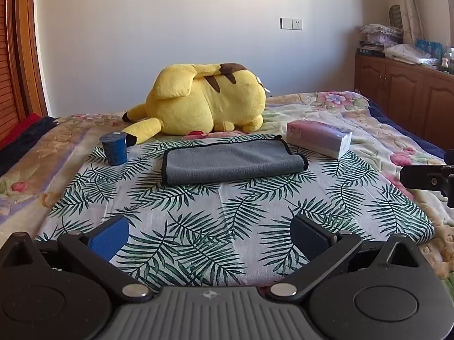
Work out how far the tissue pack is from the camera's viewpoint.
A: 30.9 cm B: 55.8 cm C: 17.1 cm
B

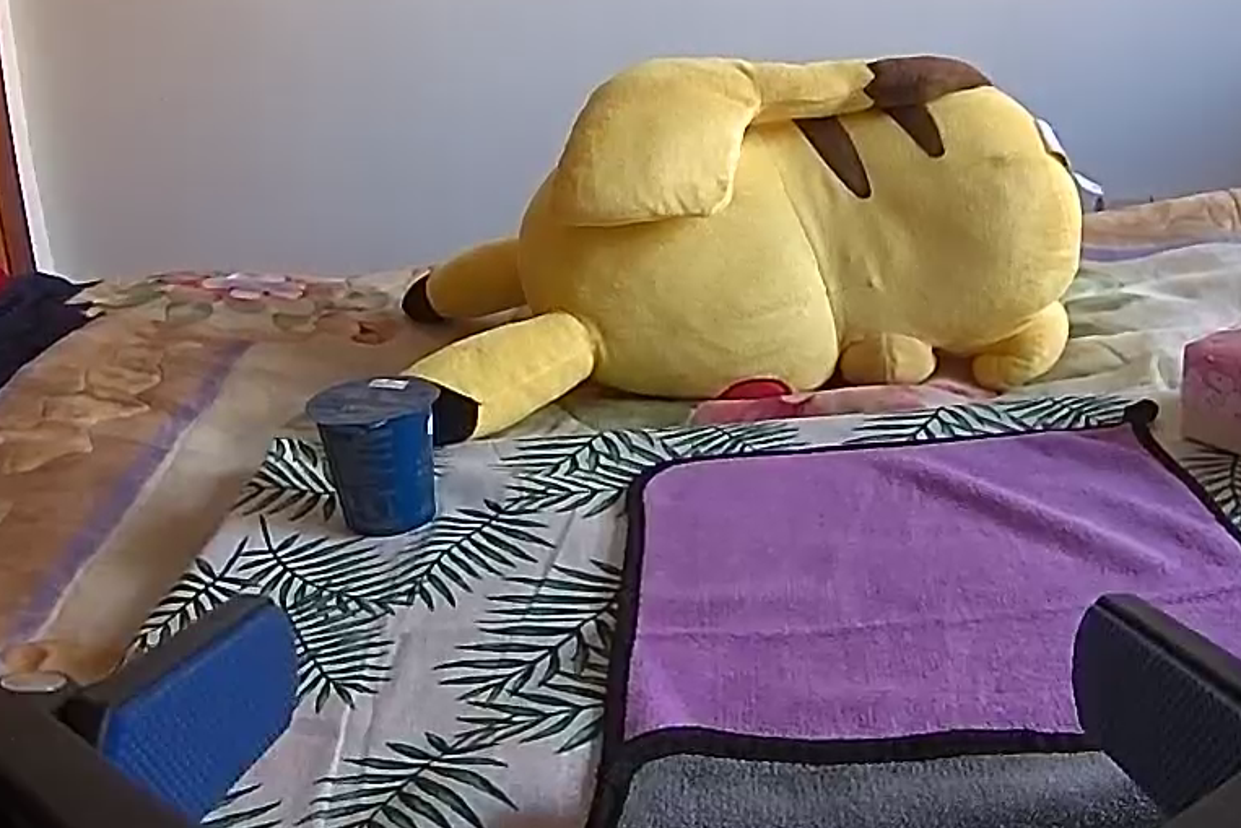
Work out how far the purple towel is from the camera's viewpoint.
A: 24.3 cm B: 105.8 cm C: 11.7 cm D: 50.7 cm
D

